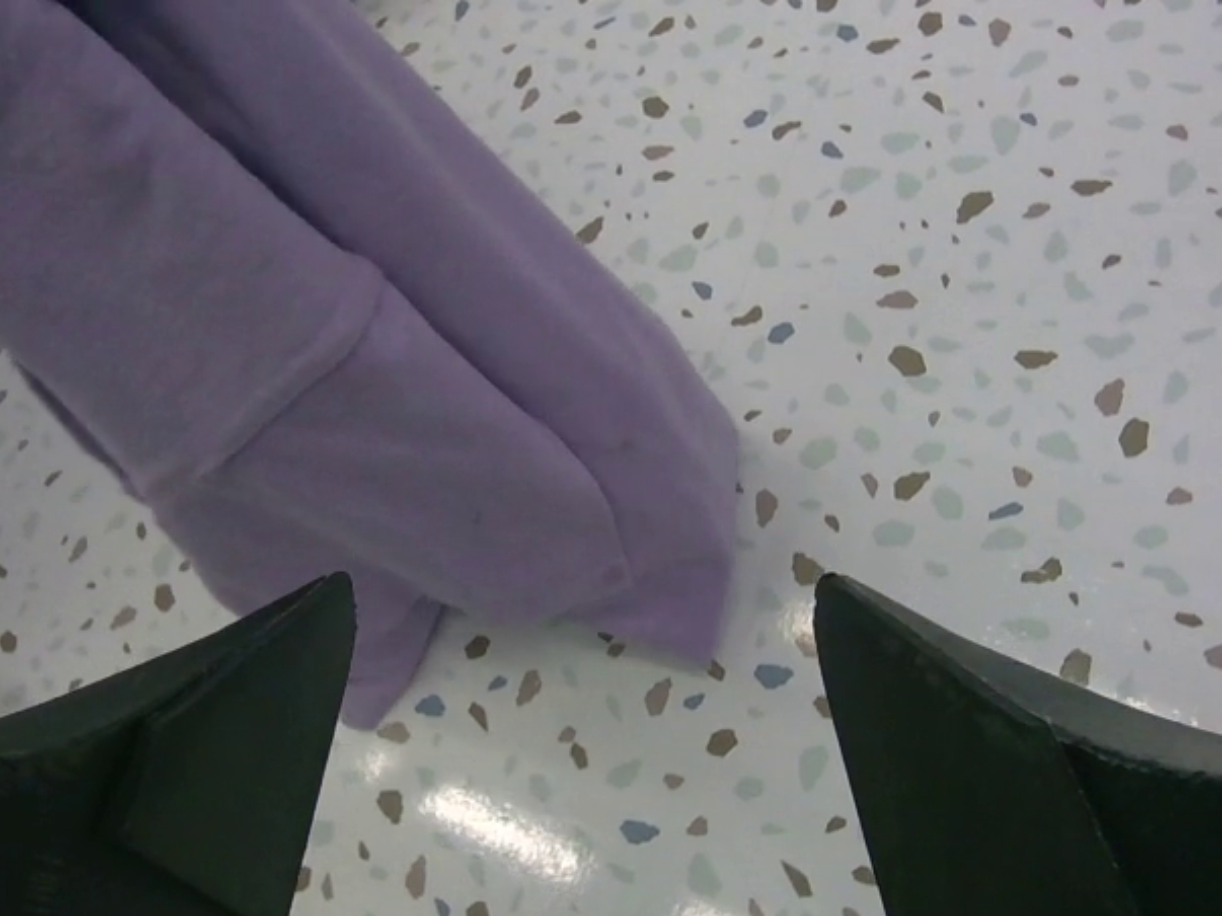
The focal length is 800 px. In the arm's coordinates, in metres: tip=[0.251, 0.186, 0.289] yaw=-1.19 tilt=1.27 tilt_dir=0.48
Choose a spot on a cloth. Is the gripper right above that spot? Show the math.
Cloth: pixel (282, 294)
Where the gripper would land: (760, 733)
Error right in the picture ≈ -0.099 m
Error up in the picture ≈ 0.103 m
Picture right, in the arm's axes = (cos(yaw), sin(yaw)) = (cos(-1.19), sin(-1.19)) = (0.372, -0.928)
Picture up, in the arm's axes = (-sin(yaw), cos(yaw)) = (0.928, 0.372)
Move = error right · picture right + error up · picture up = -0.099 · (0.372, -0.928) + 0.103 · (0.928, 0.372) = (0.059, 0.130) m
Goal = tip + move = (0.251, 0.186) + (0.059, 0.130) = (0.310, 0.316) m
Distance to move = √(0.059² + 0.130²) = 0.143 m
Lined up (within 0.02 m)? 0.143 ≥ 0.02, so no
